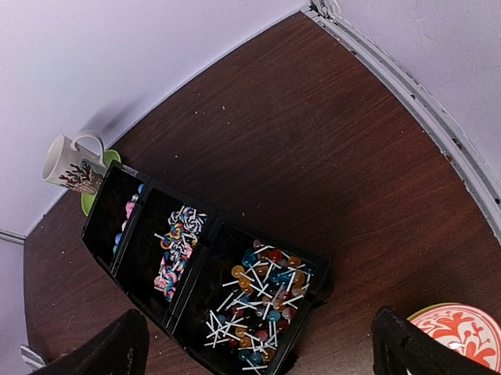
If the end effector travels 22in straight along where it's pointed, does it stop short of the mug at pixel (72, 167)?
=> no
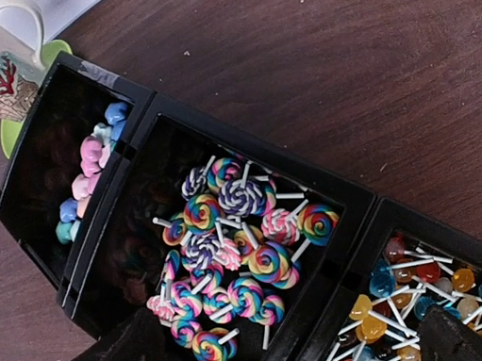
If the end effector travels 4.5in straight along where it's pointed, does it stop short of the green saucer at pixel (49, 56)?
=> yes
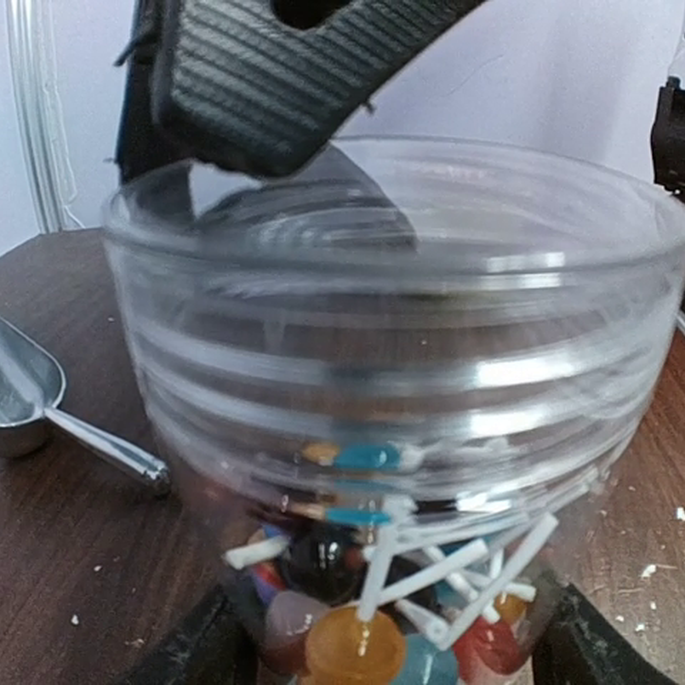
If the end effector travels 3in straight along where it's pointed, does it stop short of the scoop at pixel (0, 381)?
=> yes
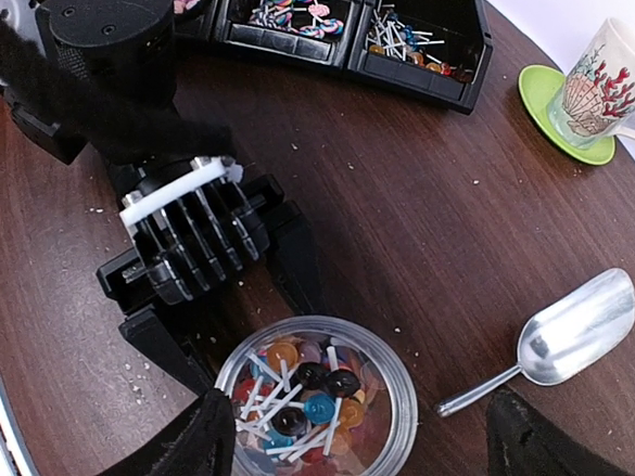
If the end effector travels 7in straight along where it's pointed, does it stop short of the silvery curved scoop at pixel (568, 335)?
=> no
